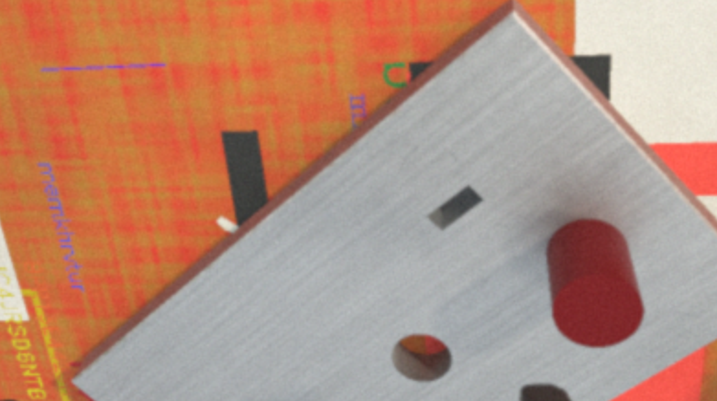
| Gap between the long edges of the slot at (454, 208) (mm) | 4 millimetres |
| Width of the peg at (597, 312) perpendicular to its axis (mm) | 14 millimetres |
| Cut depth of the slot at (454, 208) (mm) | 7 millimetres |
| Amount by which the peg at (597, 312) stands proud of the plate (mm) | 17 millimetres |
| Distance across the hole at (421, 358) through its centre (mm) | 12 millimetres |
